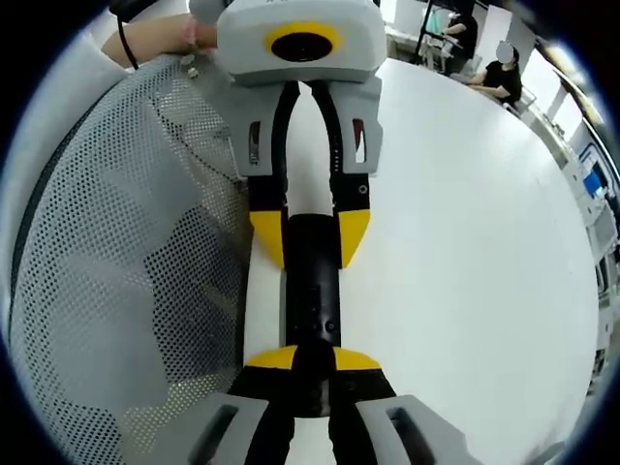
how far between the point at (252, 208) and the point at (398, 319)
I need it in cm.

approx 13.4 centimetres

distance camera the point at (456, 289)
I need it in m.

It's roughly 0.149 metres from the lens.

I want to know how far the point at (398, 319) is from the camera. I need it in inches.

Its depth is about 5.6 inches.

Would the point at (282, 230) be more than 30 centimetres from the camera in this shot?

No

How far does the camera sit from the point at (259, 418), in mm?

The depth is 45 millimetres.

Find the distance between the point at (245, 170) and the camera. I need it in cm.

11.5 centimetres, roughly.

